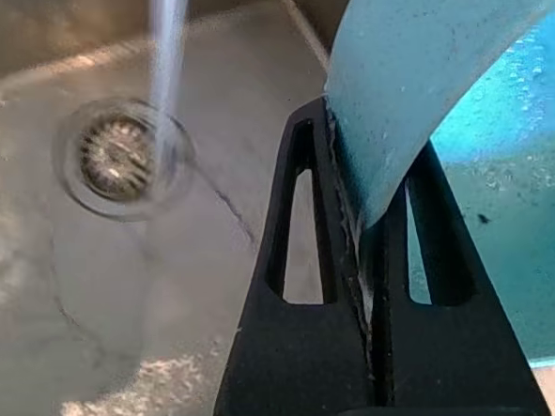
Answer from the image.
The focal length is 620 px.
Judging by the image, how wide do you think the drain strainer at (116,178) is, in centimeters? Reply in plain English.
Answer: For the drain strainer at (116,178), the width is 11.7 centimetres.
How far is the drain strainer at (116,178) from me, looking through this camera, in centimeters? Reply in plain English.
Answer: The estimated depth of the drain strainer at (116,178) from the camera is 53.8 centimetres.
